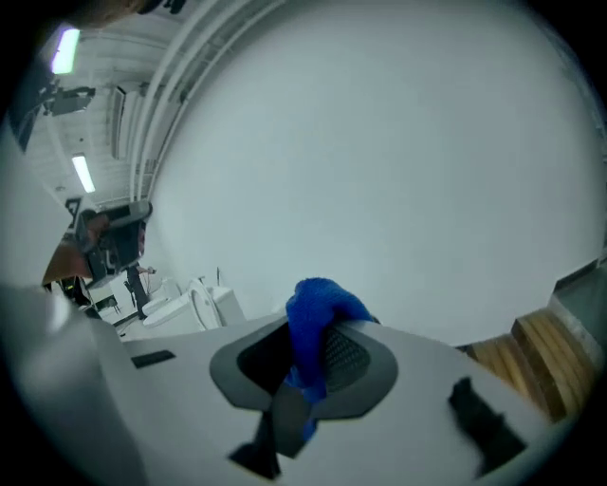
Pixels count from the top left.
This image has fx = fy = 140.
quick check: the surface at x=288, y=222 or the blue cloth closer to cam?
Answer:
The blue cloth
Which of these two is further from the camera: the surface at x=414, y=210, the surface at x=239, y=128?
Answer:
The surface at x=239, y=128
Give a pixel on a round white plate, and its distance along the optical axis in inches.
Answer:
Round white plate not found
